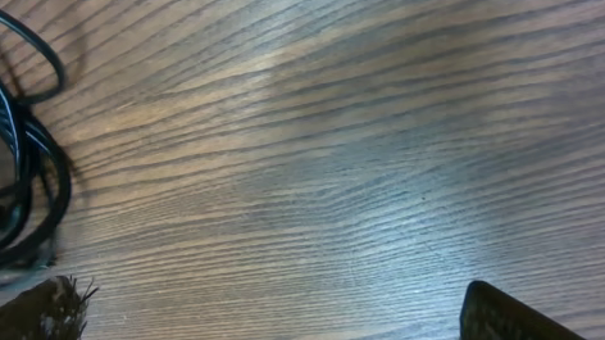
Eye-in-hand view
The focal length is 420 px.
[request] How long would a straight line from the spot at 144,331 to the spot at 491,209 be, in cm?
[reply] 23.7
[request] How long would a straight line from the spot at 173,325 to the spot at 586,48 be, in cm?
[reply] 27.3
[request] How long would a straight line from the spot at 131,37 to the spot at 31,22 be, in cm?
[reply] 6.0
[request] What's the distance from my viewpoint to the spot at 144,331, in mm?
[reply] 288
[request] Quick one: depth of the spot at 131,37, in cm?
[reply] 19.8
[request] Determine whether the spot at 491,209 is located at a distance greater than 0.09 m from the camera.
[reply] yes
